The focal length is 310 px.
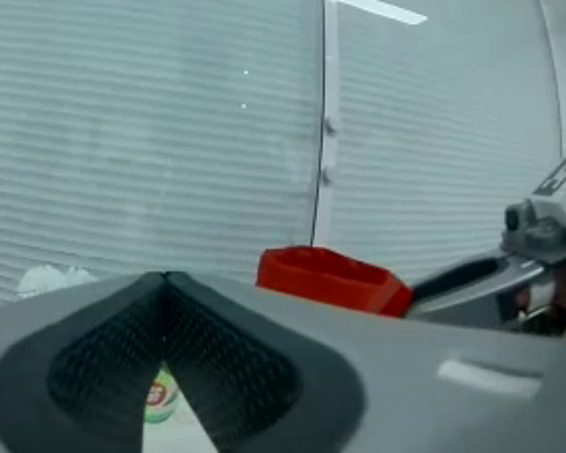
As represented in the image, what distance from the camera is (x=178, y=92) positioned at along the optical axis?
0.481 m

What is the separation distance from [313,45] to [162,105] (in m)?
0.338

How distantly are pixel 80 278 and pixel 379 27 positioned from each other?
76.7cm

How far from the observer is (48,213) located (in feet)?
1.395

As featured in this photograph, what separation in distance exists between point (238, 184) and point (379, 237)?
333 millimetres

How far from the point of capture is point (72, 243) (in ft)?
1.489

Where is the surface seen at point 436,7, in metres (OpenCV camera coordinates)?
(0.457, -0.534, 0.709)

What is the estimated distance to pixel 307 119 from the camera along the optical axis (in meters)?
0.595

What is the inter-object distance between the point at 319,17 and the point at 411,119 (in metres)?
0.309

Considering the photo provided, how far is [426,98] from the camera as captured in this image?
0.714m

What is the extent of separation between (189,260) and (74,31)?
0.472 metres

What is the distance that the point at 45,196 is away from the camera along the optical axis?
41.8cm

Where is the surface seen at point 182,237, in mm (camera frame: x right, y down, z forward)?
(-171, 25, 534)

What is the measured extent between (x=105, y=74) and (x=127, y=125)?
0.339 ft

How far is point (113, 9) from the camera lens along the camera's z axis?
39.5cm

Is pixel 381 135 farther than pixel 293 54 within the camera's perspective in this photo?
Yes

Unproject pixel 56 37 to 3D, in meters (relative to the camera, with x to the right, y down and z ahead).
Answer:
(-0.382, -0.318, 0.362)

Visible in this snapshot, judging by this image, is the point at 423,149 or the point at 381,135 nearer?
the point at 381,135

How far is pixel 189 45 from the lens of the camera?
18.57 inches

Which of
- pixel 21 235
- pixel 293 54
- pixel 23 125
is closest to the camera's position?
pixel 23 125

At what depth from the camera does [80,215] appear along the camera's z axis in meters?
0.450

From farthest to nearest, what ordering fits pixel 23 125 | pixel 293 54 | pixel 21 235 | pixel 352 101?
1. pixel 352 101
2. pixel 293 54
3. pixel 21 235
4. pixel 23 125

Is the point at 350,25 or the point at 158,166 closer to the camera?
the point at 158,166
